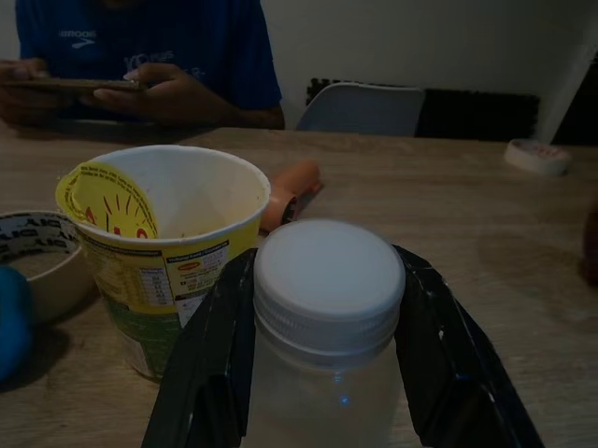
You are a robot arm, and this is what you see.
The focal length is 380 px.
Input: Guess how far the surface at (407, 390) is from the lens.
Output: 8.1 cm
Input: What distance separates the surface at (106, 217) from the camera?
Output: 17.0 cm
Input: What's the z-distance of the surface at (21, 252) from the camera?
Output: 24.9 cm
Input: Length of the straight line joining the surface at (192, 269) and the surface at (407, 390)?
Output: 9.3 cm
